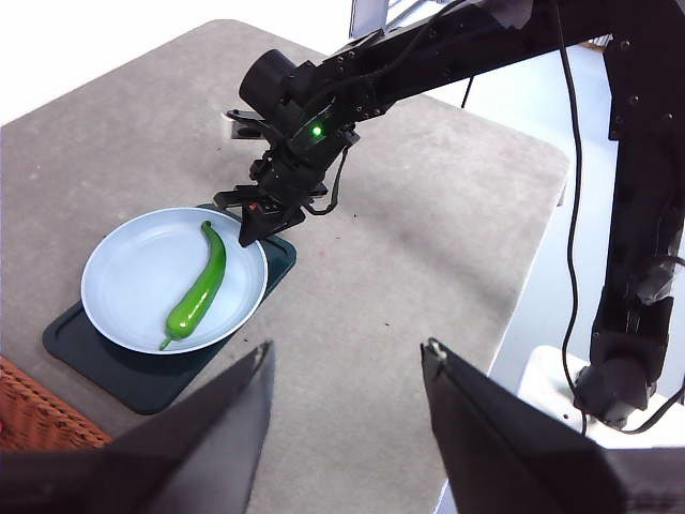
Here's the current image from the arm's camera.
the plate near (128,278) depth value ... 23 in
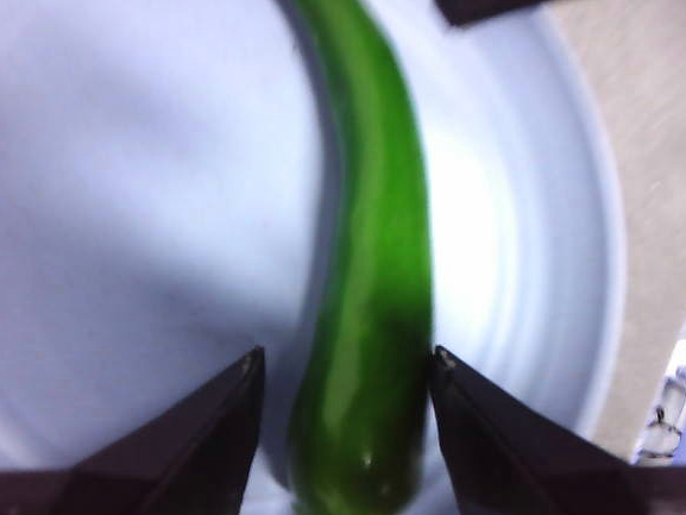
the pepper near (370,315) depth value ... 6 in
